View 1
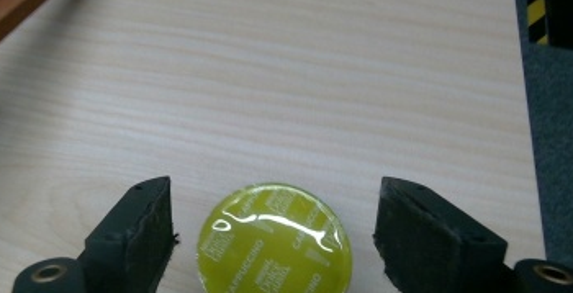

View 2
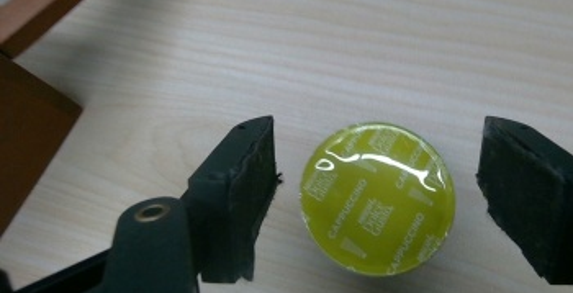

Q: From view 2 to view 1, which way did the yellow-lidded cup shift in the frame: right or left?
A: left
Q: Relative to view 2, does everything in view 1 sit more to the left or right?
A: left
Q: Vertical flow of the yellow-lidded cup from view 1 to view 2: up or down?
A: up
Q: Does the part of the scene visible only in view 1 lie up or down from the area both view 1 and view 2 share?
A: up
